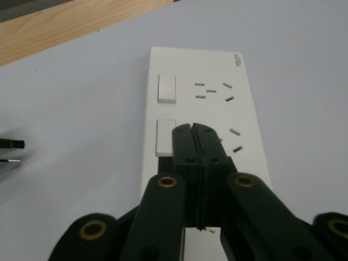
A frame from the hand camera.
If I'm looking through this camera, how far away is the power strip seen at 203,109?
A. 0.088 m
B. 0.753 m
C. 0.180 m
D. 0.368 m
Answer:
C
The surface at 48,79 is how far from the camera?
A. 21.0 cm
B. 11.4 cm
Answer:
A
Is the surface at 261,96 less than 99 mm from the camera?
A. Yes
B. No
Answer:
B
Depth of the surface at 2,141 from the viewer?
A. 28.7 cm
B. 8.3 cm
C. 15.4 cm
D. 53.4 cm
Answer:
C
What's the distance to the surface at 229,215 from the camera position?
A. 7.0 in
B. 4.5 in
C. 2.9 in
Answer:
C
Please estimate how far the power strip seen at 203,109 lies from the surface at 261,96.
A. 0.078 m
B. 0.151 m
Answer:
A
